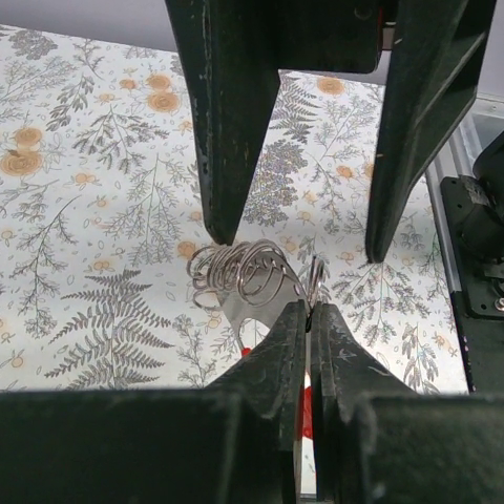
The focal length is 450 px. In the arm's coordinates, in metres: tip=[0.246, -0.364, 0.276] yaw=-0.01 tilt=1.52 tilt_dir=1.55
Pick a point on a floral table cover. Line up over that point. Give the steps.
Floral table cover: pixel (39, 205)
Where the gripper would land: (261, 477)
Error right in the image ~ -0.245 m
Error up in the image ~ 0.243 m
Image right, in the arm's axes = (cos(yaw), sin(yaw)) = (cos(-0.01), sin(-0.01)) = (1.000, -0.010)
Image up, in the arm's axes = (-sin(yaw), cos(yaw)) = (0.010, 1.000)
Move = error right * image right + error up * image up = -0.245 * (1.000, -0.010) + 0.243 * (0.010, 1.000) = (-0.243, 0.245) m
Target = tip + move = (0.246, -0.364) + (-0.243, 0.245) = (0.003, -0.119) m
Length of the move = sqrt((-0.243)**2 + 0.245**2) = 0.345 m
Lined up before moving (within 0.02 m)? 0.345 >= 0.02, so no
